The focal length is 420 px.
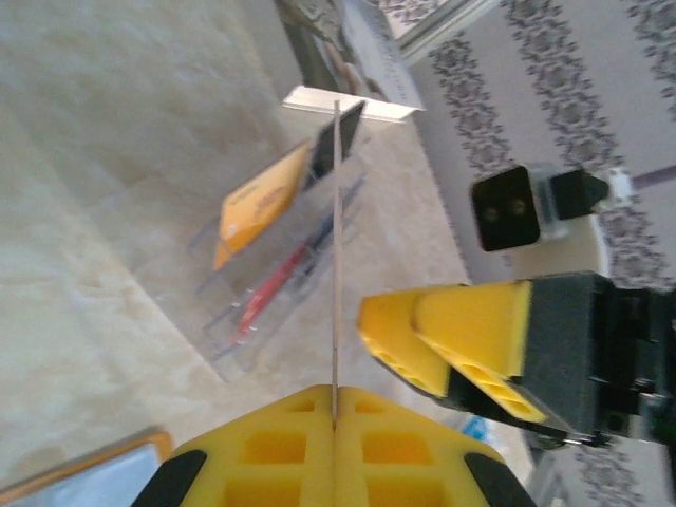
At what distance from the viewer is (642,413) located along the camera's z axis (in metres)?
0.158

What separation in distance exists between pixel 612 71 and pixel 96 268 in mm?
669

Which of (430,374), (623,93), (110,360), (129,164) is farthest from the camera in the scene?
(623,93)

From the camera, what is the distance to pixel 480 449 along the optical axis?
0.065m

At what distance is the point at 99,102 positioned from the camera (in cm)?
29.5

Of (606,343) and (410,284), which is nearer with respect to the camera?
(606,343)

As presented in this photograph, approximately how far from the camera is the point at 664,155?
537 mm

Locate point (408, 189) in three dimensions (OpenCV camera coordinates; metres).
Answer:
(0.110, -0.096, 0.596)

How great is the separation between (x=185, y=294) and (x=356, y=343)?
0.185 m

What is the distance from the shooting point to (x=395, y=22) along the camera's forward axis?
2.250ft

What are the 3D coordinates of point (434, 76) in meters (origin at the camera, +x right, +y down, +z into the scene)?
(0.184, -0.320, 0.733)

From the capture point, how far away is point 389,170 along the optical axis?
57.2cm

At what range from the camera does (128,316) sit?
26.5cm

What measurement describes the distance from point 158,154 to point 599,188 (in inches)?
11.43

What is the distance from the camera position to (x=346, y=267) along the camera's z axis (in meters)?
0.441

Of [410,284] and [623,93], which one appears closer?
[410,284]

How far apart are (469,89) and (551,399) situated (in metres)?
0.668

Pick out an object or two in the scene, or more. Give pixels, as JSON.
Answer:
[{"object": "red card", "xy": [269, 290]}]
